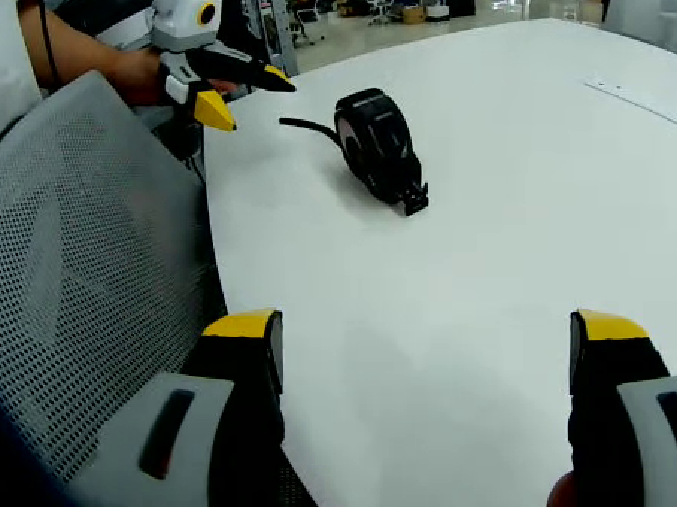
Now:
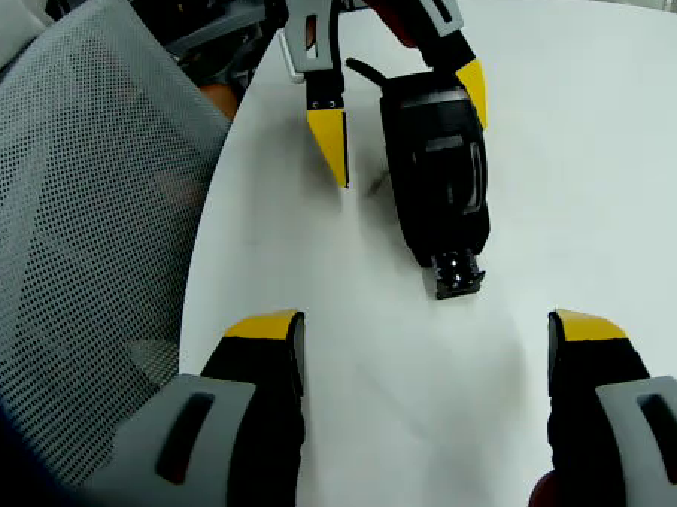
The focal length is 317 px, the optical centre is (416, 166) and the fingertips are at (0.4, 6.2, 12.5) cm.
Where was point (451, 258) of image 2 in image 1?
[403, 186]
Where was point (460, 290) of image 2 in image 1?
[416, 205]
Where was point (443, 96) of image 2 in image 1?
[374, 97]
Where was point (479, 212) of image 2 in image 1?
[411, 157]
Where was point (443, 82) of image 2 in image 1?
[371, 92]
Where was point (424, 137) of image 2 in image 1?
[371, 117]
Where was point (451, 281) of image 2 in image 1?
[408, 199]
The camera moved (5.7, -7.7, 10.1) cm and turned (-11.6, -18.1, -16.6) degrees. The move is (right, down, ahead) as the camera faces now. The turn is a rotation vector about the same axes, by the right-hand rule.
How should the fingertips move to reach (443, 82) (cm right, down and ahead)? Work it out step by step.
In image 1: (371, 92)
Lens distortion: small
Corrected for the turn = (371, 92) rotated by (11.6, 18.1, 16.6) degrees = (507, 23)
Disparity in x = 507 - 443 = 64 px
Pixels from centre = 507 - 416 = 91 px
Depth = (focal length * move right - pixels from centre * move ahead) / disparity = (317 * 5.7 - 91 * 10.1) / 64 = (1806.9 - 919.1) / 64 = 887.8 / 64 = 13.9 cm
Right of the camera = (x - centre x) * depth / focal length = (443 - 416) * 13.9 / 317 = 1.2 cm
Down from the camera = (y - centre y) * depth / focal length = (82 - 166) * 13.9 / 317 = -3.7 cm
Offset = (right, down, depth) - fingertips = (1.2, -3.7, 13.9) - (0.4, 6.2, 12.5) = (0.8, -9.9, 1.4) cm
Would closing now pinch that exact spot? no
